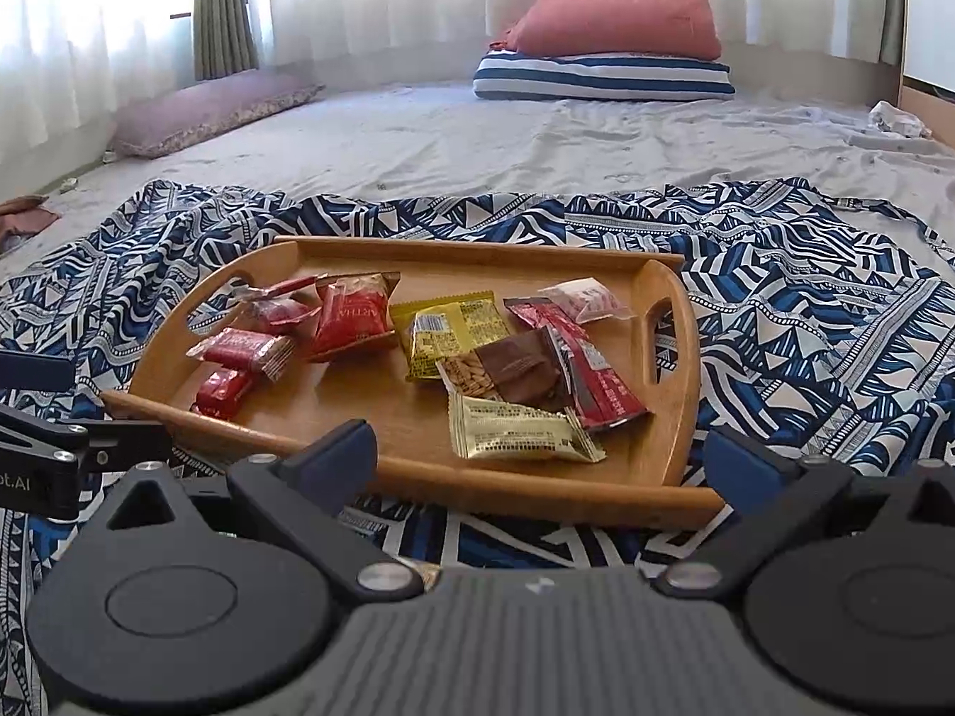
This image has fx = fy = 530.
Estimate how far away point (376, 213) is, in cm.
53.1
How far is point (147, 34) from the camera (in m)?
1.186
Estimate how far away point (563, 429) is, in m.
0.259
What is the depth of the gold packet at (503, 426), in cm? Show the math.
True size ≈ 6.8 cm
Opposite edges: (449, 425), (583, 429)
Size in pixels = √((583 − 449)² + (429 − 425)²) = 134 px
Depth = focal length × true size ÷ size in pixels = 530 × 6.8 ÷ 134 = 26.9 cm
